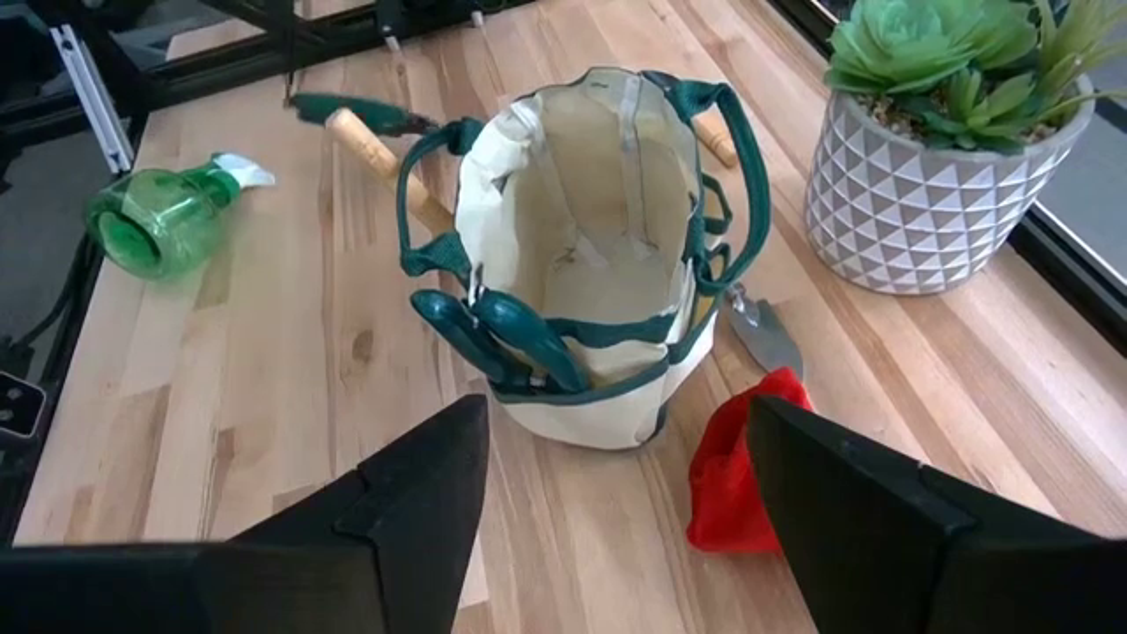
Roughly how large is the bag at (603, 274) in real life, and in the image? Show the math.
Real span ≈ 22.1 cm
Endpoints: (535, 93), (661, 425)
Span in pixels = √((661 - 535)² + (425 - 93)²) = 355 px
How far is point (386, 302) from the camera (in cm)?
45.6
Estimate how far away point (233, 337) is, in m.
0.457
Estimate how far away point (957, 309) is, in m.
0.378
